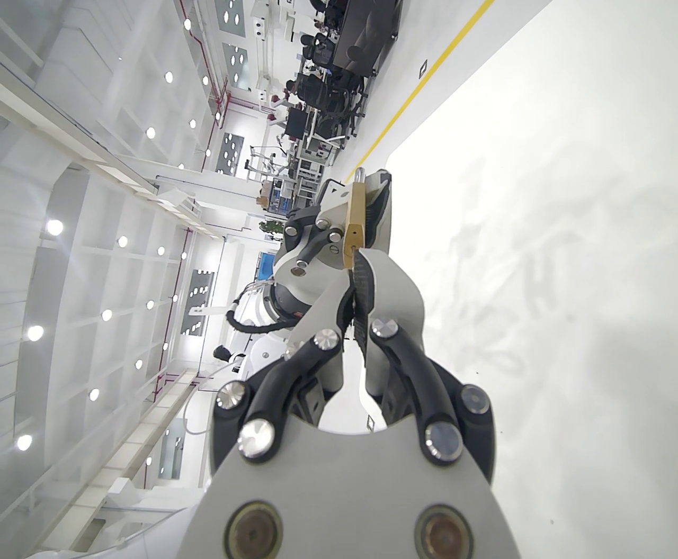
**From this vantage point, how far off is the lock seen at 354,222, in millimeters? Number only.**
177

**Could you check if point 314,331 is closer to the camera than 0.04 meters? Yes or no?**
No

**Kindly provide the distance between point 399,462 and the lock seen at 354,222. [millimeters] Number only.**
141

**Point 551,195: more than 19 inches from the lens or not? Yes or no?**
No

